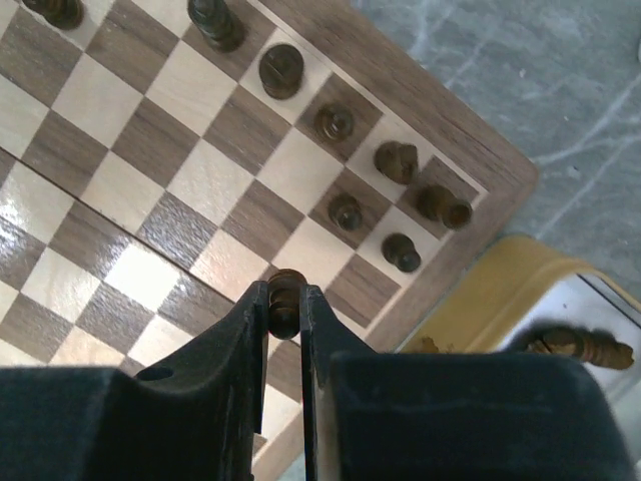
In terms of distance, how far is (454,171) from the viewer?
0.212 meters

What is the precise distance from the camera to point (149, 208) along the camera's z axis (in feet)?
0.671

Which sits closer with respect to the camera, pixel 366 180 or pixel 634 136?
pixel 366 180

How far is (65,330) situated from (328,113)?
0.172m

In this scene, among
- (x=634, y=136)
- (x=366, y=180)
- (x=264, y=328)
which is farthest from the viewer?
(x=634, y=136)

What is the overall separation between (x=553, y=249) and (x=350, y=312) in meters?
0.111

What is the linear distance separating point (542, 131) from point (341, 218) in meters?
0.125

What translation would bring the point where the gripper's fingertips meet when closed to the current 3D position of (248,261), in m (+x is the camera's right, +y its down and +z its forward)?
(-0.024, -0.008, 0.066)

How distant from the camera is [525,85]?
0.228 m

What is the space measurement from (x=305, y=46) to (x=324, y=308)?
128 millimetres

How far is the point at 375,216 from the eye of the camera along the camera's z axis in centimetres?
21.5

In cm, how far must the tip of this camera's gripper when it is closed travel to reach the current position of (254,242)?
7.0

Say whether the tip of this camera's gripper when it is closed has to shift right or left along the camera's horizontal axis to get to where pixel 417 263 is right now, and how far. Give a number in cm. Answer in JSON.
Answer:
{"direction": "right", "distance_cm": 5.4}

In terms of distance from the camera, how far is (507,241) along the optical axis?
246mm

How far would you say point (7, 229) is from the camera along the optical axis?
0.202 m

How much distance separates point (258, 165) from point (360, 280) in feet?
0.250

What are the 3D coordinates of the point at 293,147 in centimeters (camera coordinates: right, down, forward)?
(-1.3, -4.3, 20.2)

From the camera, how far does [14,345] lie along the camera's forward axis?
21.9cm

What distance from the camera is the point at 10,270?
0.208 m

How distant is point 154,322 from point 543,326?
22.2 cm

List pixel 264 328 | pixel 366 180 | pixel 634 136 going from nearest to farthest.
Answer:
pixel 264 328, pixel 366 180, pixel 634 136

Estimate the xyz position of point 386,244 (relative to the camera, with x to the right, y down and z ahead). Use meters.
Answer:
(0.032, 0.002, 0.216)

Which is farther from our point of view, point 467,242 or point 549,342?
point 549,342

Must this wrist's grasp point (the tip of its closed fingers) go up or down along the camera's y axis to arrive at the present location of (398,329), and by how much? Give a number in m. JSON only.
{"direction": "down", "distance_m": 0.029}

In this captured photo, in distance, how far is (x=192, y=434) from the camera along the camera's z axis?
51mm

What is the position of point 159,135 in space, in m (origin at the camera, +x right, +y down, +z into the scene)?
(-0.074, -0.048, 0.196)

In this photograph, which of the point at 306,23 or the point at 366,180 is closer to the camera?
the point at 306,23
